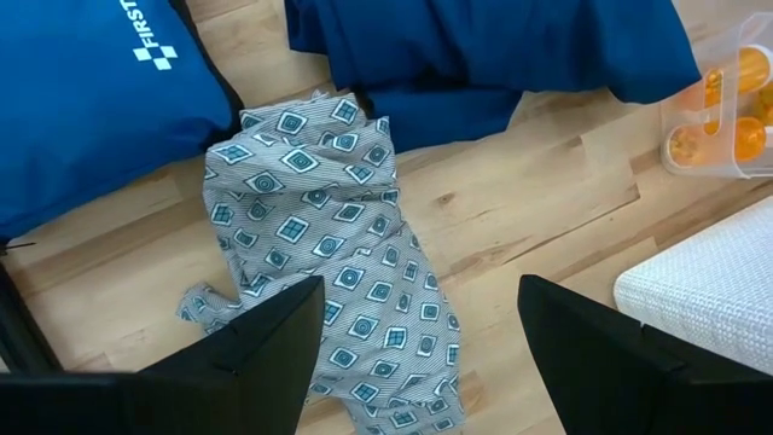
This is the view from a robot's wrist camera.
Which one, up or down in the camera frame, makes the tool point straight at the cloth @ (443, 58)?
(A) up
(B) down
A
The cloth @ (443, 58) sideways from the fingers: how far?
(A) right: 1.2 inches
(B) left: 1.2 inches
A
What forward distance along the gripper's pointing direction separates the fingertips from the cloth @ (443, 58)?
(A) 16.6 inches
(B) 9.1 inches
B
